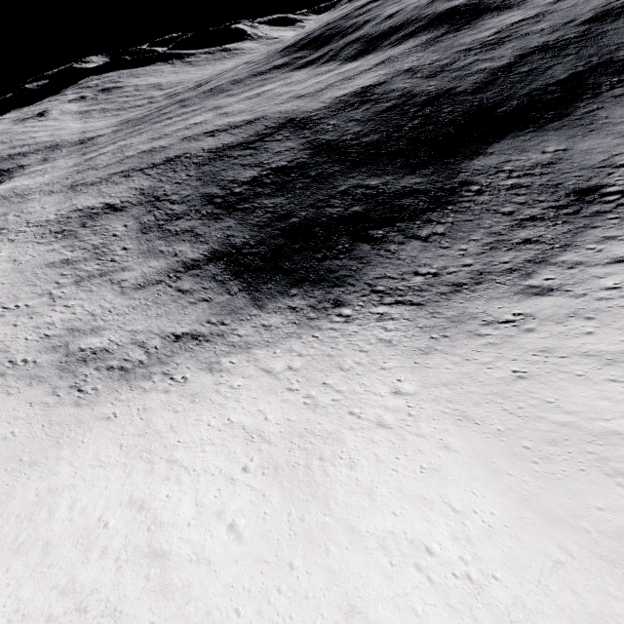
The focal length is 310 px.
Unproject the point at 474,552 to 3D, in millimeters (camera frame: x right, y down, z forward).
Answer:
(6053, 8961, 11633)

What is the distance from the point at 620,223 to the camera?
85.0ft

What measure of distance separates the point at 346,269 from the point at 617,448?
88.9ft

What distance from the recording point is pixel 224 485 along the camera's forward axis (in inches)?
693

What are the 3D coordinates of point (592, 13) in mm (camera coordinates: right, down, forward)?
(48600, -51812, 54094)

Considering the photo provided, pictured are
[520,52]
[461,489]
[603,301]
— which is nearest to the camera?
[461,489]

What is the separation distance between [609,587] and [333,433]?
496 inches

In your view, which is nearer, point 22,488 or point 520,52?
point 22,488

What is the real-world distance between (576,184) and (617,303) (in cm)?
1722

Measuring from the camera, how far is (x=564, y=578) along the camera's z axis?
10328 millimetres

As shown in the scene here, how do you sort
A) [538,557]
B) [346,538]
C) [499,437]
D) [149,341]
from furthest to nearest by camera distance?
[149,341] → [499,437] → [346,538] → [538,557]

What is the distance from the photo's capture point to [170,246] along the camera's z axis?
46.8 metres

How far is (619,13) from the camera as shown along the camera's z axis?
164 feet

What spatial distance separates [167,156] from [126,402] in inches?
2666

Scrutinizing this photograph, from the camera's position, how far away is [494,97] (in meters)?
48.1

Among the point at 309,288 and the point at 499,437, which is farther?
the point at 309,288

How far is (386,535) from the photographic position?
1291cm

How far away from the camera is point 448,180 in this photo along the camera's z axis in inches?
1624

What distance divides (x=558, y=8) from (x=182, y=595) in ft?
340

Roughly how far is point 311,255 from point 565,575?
34.8 metres

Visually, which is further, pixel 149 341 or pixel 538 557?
pixel 149 341

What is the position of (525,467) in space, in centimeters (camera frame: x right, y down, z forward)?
(983, 717, 1439)

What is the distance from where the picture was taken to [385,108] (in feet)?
196
